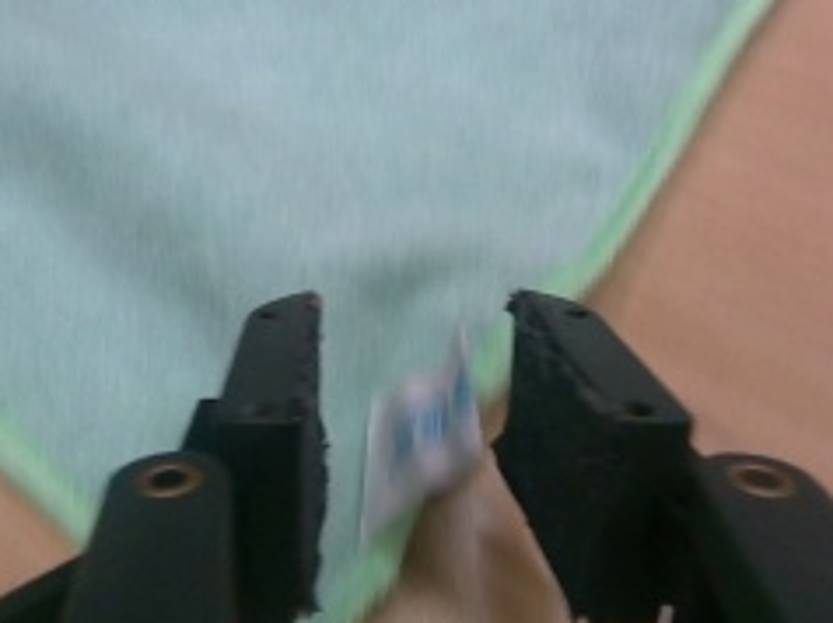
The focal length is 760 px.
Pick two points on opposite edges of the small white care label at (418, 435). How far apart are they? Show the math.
Physical size ≈ 1.9 cm
Opposite edges: (383, 397), (458, 480)
Apparent size = sqrt((458 - 383)^2 + (480 - 397)^2) = 112 px
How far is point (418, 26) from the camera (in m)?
0.195
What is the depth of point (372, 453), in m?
0.125
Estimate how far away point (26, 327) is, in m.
0.152
